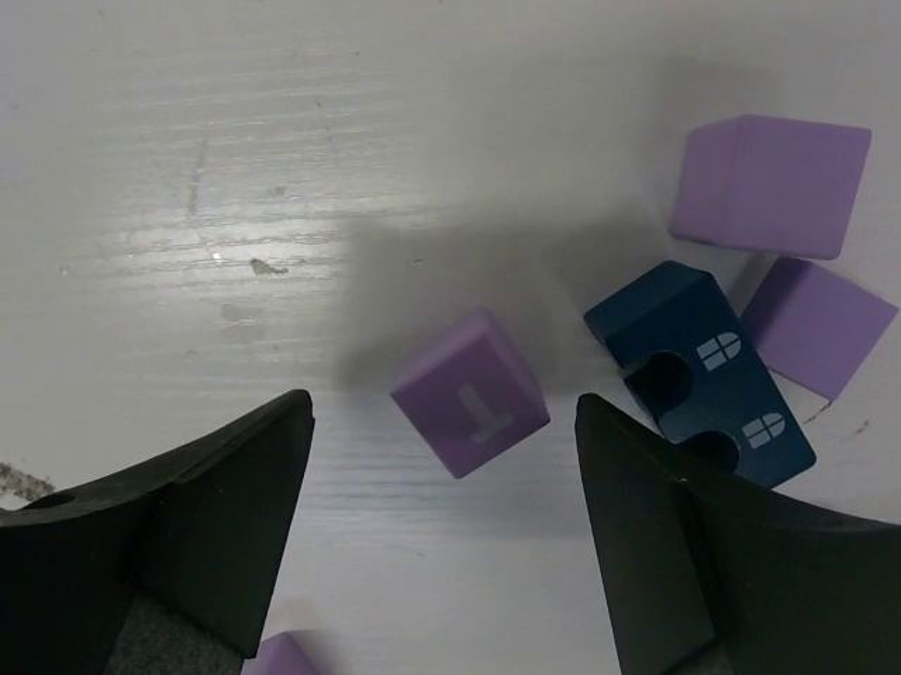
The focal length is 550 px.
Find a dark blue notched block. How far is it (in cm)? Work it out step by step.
Position in the image: (670, 329)
Edge pixels: (653, 418), (755, 352)
Size in pixels = √((755 − 653)² + (418 − 352)²) = 121 px
Real size ≈ 2.9 cm
Depth = focal length × real size ÷ size in pixels = 550 × 2.9 ÷ 121 = 13.2 cm
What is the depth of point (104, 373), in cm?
16.8
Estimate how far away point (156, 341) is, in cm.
16.5
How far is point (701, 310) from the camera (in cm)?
13.0
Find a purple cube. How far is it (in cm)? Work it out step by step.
Position in the image: (770, 183)
Edge pixels: (681, 173), (854, 195)
Size in pixels = √((854 − 681)² + (195 − 173)²) = 174 px
Real size ≈ 4.0 cm
Depth = focal length × real size ÷ size in pixels = 550 × 4.0 ÷ 174 = 12.6 cm
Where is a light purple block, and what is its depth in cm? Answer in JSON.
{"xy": [273, 650], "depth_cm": 18.5}
